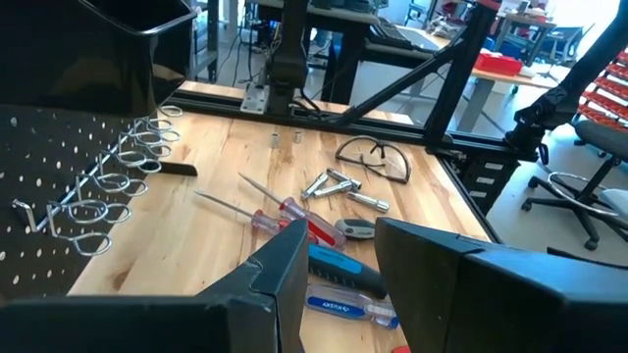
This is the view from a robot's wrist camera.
<question>Along the viewing direction, how far away is pixel (104, 326)?</question>
<answer>Around 3.5 centimeters</answer>
<question>How far back from the lens is pixel (290, 300)?</question>
<answer>Around 7.2 centimeters</answer>
<question>When you look at this photo, can you tell me which of the two, pixel (31, 68) or pixel (85, 253), is positioned farther away from the camera that took it?</question>
<answer>Pixel (85, 253)</answer>
